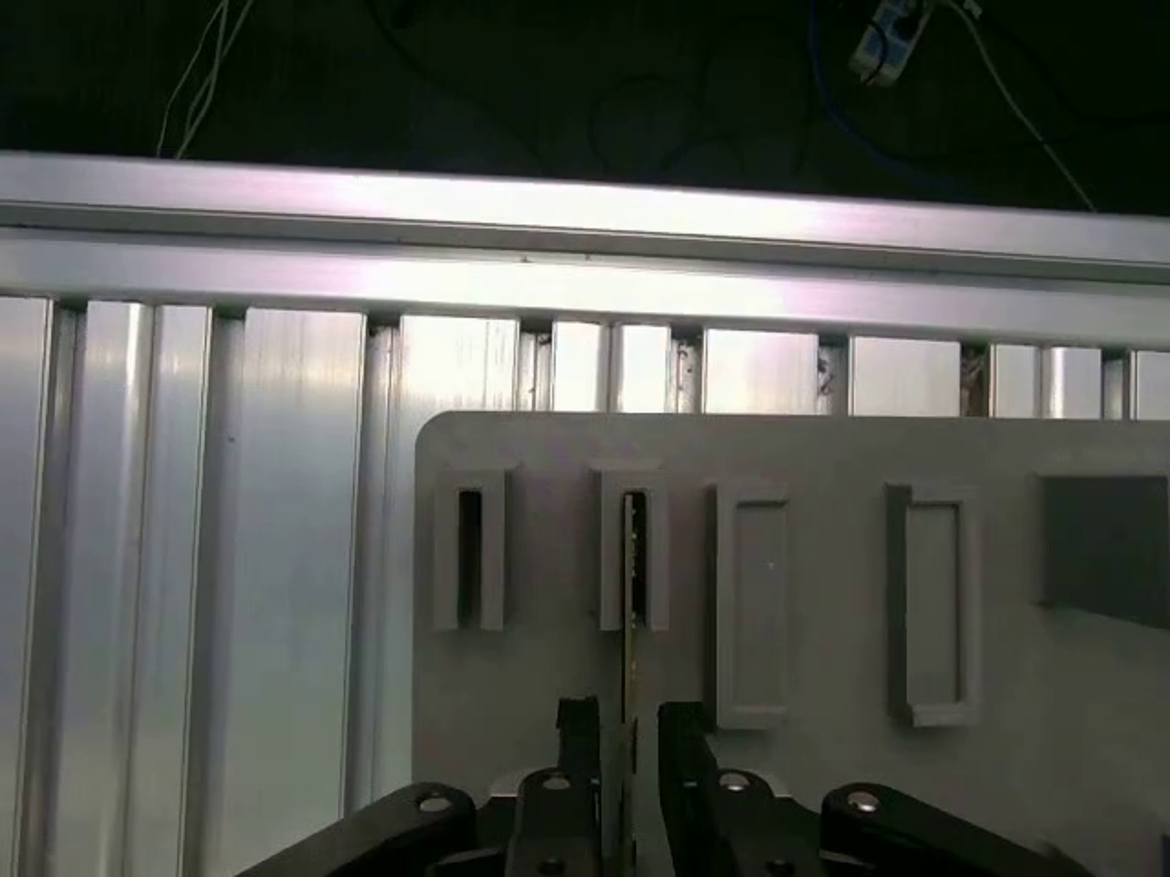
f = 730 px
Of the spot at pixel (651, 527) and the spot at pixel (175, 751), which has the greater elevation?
The spot at pixel (651, 527).
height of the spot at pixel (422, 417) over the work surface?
About 0.0 cm.
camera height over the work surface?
About 19.0 cm.
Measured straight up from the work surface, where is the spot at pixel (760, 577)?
About 1.8 cm.
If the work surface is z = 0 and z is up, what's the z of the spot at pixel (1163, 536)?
About 4.5 cm.
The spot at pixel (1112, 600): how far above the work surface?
About 3.2 cm.
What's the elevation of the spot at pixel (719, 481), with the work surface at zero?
About 1.7 cm.
